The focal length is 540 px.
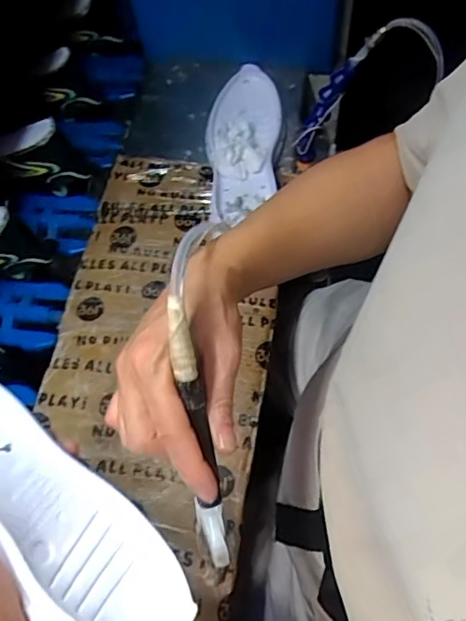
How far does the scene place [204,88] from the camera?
78.7cm

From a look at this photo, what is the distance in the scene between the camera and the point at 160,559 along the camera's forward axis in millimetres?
345

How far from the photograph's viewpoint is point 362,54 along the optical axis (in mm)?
602

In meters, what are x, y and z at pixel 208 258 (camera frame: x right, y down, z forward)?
(-0.017, -0.035, 0.371)

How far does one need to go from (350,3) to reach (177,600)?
73.4cm

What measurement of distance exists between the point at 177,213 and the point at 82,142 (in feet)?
0.733

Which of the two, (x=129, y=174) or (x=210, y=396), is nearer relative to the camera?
(x=210, y=396)

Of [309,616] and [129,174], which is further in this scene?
[129,174]

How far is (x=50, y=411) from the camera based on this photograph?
603mm

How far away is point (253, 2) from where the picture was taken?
0.621 meters

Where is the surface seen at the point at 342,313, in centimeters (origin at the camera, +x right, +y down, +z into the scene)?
(13.7, 0.3, 68.4)

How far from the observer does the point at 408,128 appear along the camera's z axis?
42.7 cm

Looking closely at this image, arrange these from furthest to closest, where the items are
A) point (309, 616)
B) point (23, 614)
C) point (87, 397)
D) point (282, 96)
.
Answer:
point (282, 96) → point (87, 397) → point (309, 616) → point (23, 614)

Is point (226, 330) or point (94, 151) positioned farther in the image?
point (94, 151)

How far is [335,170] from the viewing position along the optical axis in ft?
1.400

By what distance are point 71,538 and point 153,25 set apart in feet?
1.978

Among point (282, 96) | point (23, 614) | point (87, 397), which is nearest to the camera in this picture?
point (23, 614)

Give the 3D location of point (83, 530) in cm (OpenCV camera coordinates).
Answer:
(-9.7, 14.2, 35.2)

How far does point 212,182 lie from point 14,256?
265 mm

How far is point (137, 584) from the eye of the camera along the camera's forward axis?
34.4 cm

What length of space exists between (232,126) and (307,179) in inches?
13.40

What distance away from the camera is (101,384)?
60.6cm

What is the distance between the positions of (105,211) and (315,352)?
325 millimetres
